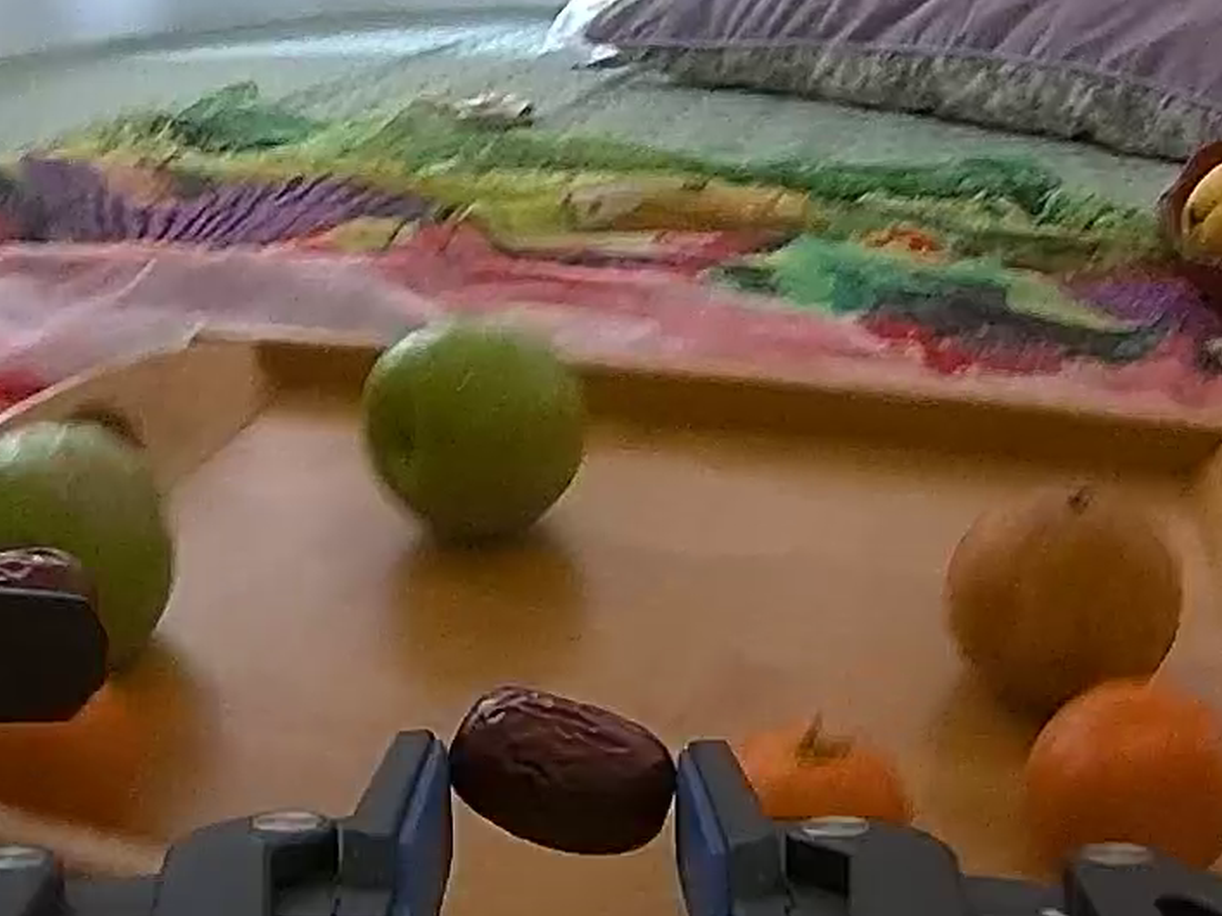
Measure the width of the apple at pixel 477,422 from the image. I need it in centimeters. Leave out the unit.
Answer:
5.7
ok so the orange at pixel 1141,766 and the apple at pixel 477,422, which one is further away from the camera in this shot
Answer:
apple
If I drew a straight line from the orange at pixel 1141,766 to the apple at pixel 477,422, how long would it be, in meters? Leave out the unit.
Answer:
0.178
